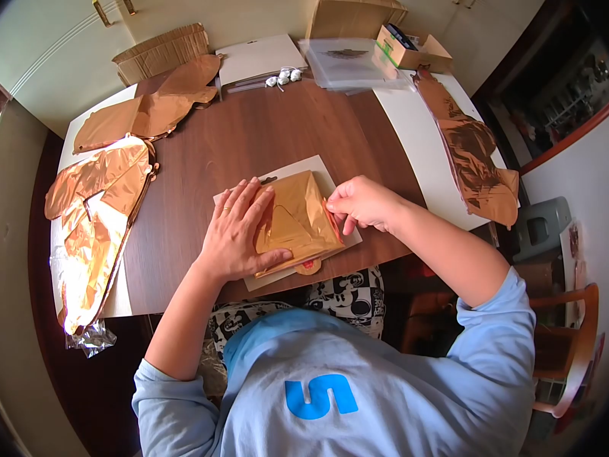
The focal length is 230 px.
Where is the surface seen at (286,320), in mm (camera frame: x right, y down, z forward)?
(-38, 196, 469)

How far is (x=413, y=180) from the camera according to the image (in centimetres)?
39.7

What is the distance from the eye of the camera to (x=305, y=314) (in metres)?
0.480

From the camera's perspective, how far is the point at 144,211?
346 millimetres

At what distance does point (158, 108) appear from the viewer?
0.383 metres

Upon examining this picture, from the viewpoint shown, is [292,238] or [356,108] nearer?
[292,238]

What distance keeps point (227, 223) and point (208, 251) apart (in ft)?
0.157

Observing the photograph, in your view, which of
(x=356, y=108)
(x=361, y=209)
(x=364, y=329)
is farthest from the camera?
(x=364, y=329)

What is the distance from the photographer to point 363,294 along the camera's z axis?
18.93 inches

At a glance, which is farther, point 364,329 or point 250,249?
point 364,329

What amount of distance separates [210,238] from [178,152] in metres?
0.194

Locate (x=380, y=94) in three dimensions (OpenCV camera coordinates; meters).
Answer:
(0.172, -0.291, 0.435)

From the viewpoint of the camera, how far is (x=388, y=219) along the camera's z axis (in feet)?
0.904

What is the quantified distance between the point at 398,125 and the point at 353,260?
0.961 feet

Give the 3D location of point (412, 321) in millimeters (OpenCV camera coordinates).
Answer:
(377, 323, 702)

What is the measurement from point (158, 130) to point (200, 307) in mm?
359

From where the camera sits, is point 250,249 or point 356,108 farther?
point 356,108

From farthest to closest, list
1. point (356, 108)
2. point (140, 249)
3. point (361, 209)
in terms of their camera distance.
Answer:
point (356, 108), point (140, 249), point (361, 209)

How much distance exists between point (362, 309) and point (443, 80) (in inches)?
26.09

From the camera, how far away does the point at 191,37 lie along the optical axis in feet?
1.201

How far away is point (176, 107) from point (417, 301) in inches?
34.48

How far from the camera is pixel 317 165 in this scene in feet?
1.245

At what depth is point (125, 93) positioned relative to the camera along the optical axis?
407mm
